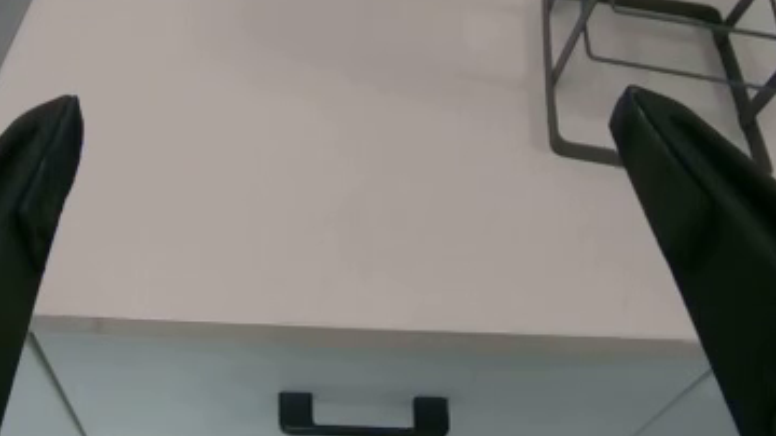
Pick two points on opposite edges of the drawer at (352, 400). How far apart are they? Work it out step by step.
Real size ≈ 35.1 cm
Edge pixels: (65, 389), (658, 413)
Size in the image = √((658 - 65)² + (413 - 389)²) = 593 px
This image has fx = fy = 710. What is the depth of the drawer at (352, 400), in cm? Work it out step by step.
Distance = focal length × real size / size in the image = 710 × 35.1 / 593 = 42.0 cm
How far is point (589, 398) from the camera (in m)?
0.396
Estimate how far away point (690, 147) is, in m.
0.109
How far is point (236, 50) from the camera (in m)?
0.436
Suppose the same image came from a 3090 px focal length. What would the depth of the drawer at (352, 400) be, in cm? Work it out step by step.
Distance = focal length × real size / size in the image = 3090 × 35.1 / 593 = 182.9 cm
